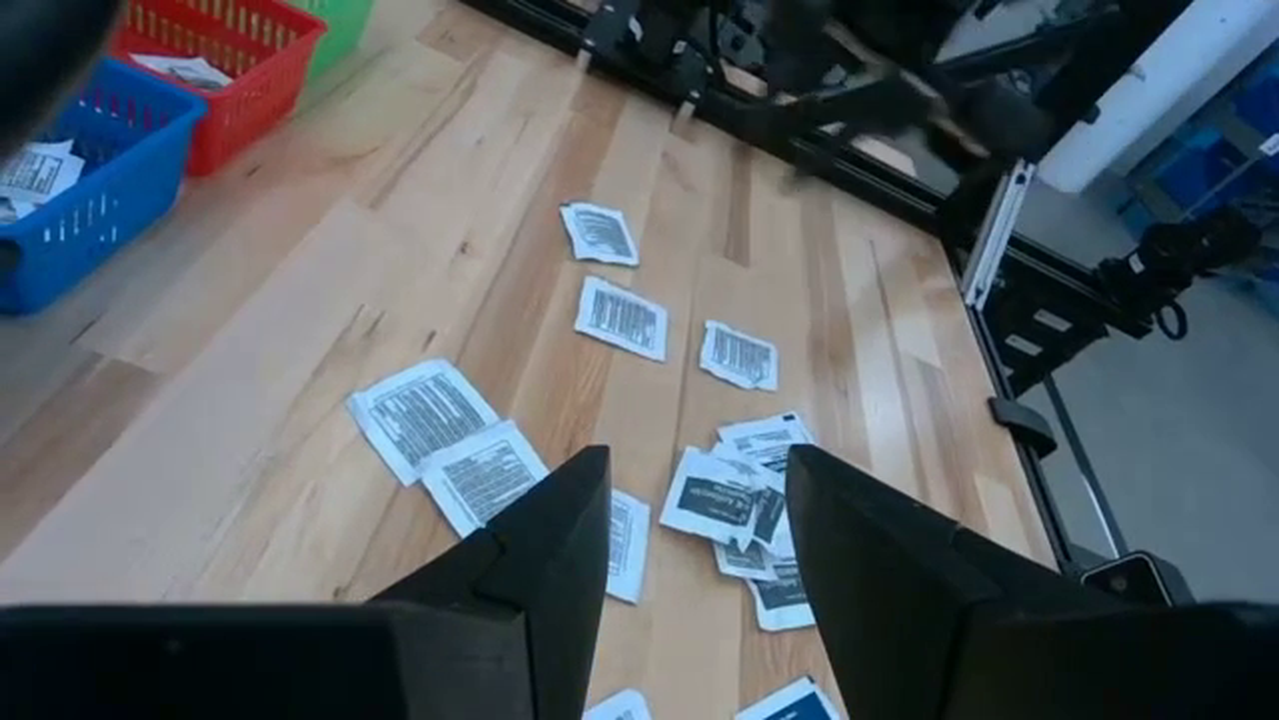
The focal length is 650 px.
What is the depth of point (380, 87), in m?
0.451
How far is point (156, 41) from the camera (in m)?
0.377
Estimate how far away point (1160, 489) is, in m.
2.170
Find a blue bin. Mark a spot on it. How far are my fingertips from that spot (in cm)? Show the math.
Where the fingertips would meet: pixel (703, 479), depth ≈ 11.0 cm
Blue bin: pixel (130, 117), depth ≈ 29.0 cm
Ahead = object depth − fingertip depth = 29.0 − 11.0 = 18.0 cm
Right of the fingertips ≈ -24.2 cm
Down from the fingertips ≈ -13.2 cm
Straight-line distance = √(ahead² + right² + down²) = √(18.0² + (-24.2)² + (-13.2)²) = 32.9 cm
